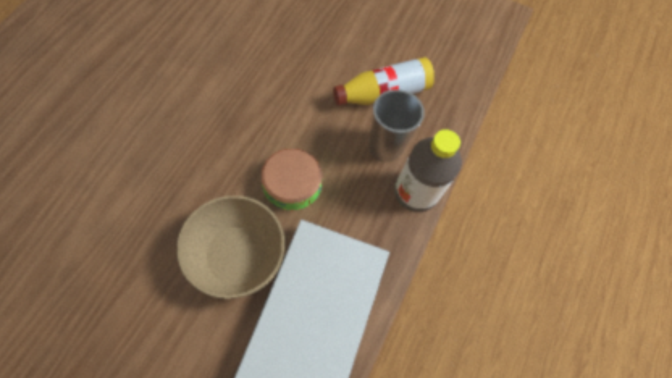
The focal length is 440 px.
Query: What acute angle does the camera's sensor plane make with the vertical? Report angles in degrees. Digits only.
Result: 65
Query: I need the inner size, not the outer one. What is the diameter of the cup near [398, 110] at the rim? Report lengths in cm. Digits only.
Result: 6.1
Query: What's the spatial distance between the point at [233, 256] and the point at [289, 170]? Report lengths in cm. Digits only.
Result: 14.1
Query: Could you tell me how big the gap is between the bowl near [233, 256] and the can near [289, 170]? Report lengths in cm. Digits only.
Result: 2.4
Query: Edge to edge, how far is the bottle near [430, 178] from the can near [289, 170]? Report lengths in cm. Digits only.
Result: 10.8
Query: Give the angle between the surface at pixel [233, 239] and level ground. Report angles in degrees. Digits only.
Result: 0
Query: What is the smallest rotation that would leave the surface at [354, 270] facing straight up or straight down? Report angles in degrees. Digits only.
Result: 0
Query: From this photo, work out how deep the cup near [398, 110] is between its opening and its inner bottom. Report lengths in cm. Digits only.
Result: 9.1
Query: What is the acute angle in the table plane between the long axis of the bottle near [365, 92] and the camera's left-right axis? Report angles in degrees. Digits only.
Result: 19
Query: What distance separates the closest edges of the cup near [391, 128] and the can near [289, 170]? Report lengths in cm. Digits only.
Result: 8.3
